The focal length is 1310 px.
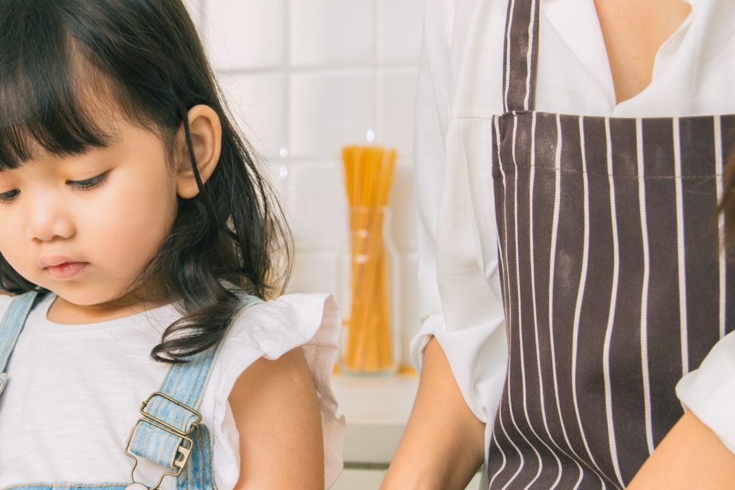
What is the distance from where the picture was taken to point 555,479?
0.84m

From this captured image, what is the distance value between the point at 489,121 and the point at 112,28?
290 millimetres

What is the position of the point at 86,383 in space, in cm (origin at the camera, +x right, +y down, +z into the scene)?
(-22, 11, 102)

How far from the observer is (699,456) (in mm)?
649

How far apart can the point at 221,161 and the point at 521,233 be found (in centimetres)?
33

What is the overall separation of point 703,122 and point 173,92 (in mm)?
416

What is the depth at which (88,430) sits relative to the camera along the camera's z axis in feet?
3.29

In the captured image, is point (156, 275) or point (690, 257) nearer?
point (690, 257)

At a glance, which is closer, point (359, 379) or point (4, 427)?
point (4, 427)

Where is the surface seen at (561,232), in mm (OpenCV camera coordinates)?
(119, -8, 832)

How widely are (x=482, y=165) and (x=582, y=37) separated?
116 millimetres

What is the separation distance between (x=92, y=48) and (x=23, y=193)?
0.12 m

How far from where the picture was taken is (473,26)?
2.99ft

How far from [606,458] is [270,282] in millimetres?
418

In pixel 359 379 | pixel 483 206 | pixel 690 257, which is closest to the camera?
pixel 690 257

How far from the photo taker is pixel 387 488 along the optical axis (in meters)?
0.90

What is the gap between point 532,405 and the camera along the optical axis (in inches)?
33.3

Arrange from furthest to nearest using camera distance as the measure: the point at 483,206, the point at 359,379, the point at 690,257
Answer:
1. the point at 359,379
2. the point at 483,206
3. the point at 690,257

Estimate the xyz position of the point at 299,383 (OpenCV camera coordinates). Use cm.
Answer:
(-5, 11, 102)

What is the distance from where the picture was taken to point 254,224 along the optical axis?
110 cm

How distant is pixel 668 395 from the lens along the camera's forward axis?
792mm

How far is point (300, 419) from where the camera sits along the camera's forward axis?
1004 millimetres

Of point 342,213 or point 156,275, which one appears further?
point 342,213
